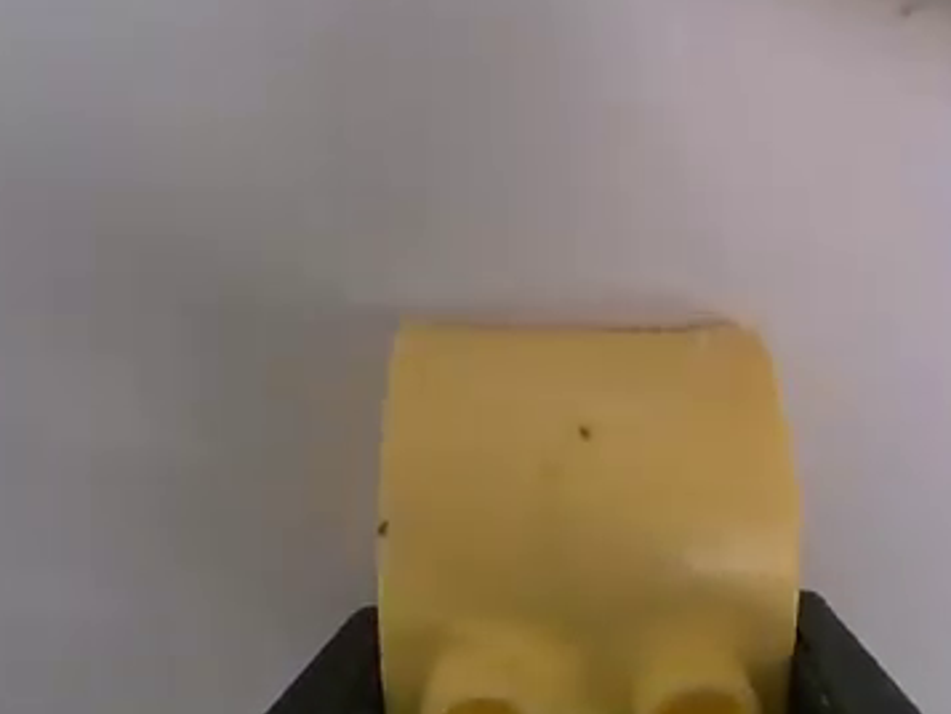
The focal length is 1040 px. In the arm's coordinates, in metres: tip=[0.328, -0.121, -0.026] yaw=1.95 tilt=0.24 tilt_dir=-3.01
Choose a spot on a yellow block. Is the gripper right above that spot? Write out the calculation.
Yellow block: at (587, 566)
Going straight down, the gripper lands at: (587, 659)
Gap right in the image ≈ -0.002 m
Gap up in the image ≈ 0.020 m
Image right, in the arm's axes = (cos(yaw), sin(yaw)) = (cos(1.95), sin(1.95)) = (-0.370, 0.929)
Image up, in the arm's axes = (-sin(yaw), cos(yaw)) = (-0.929, -0.370)
Move = gap right · image right + gap up · image up = -0.002 · (-0.370, 0.929) + 0.020 · (-0.929, -0.370) = (-0.018, -0.009) m
Target = tip + move = (0.328, -0.121) + (-0.018, -0.009) = (0.310, -0.130) m
Length of the move = √((-0.018)² + (-0.009)²) = 0.02012 m
Lined up (within 0.02 m)? 0.02012 ≥ 0.02, so no
